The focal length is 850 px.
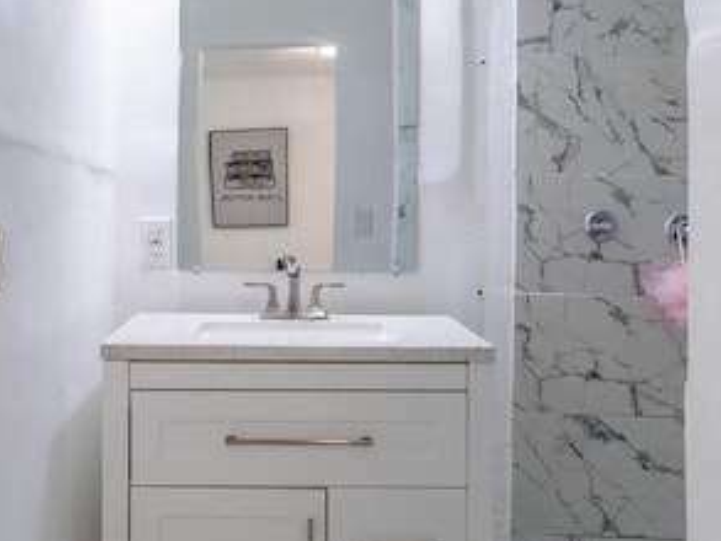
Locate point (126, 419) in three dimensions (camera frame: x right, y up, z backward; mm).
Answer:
(-460, -290, -1680)

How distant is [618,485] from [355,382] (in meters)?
0.88

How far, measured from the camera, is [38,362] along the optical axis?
1.55m

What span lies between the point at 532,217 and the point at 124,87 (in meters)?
1.14

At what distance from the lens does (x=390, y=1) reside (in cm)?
223

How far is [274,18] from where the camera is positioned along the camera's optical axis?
2233 mm

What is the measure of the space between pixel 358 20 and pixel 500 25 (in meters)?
0.38

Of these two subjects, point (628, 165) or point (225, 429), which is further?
point (628, 165)

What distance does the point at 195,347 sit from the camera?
5.51 feet

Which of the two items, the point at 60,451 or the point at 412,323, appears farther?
the point at 412,323

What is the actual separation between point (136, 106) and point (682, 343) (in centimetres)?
156

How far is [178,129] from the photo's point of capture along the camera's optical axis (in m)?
2.25

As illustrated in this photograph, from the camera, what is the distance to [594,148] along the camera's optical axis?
217cm

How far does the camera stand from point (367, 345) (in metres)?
1.71

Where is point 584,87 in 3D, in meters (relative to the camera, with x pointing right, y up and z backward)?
(0.57, 0.47, -2.16)

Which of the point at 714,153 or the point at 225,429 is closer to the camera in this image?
the point at 714,153

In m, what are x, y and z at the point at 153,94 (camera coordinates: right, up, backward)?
(-0.56, 0.48, -2.26)

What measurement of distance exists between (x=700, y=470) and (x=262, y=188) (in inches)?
70.6

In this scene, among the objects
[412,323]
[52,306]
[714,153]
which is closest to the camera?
[714,153]

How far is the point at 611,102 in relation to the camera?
7.10ft

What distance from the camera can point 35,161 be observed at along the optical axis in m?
1.51

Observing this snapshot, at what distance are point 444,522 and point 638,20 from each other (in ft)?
4.37

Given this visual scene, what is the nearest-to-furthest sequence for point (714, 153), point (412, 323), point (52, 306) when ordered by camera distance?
point (714, 153) < point (52, 306) < point (412, 323)
